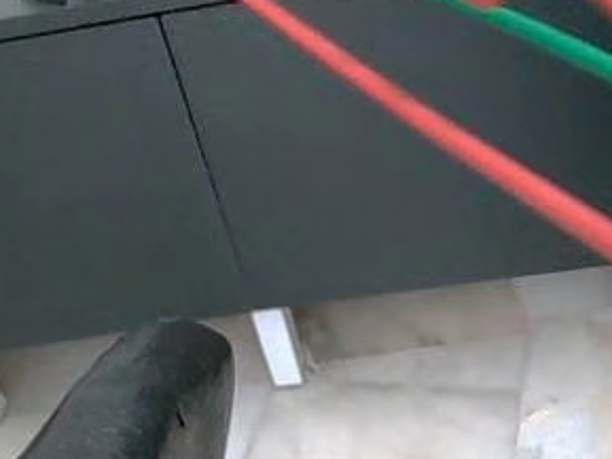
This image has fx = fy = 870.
<question>nearer the camera? the spot at (64, 39) or the spot at (344, 438)</question>
<answer>spot at (64, 39)</answer>
<question>Which is nearer to us in this shot, the spot at (166, 400) or the spot at (68, 98)?</question>
<answer>spot at (166, 400)</answer>
<question>Which is further into the scene, the spot at (356, 428) or the spot at (242, 218)?</question>
<answer>spot at (356, 428)</answer>
<question>How far is the spot at (344, 438) away from the spot at (64, 39) in centimetres? Digits only.</question>
<answer>54.1</answer>
<question>Determine whether the spot at (456, 309) is positioned at a distance of less than 200 centimetres from the camera. Answer yes or no.</question>
<answer>Yes</answer>
<question>I'm wondering how far the spot at (456, 309) is from the spot at (68, 98). Answer in centimetres. Digits only.</question>
<answer>59.1</answer>
<question>Estimate the real-world distance between the spot at (166, 400) and the spot at (242, 218). Answer in centimetres. Digits only.</question>
<answer>71.4</answer>
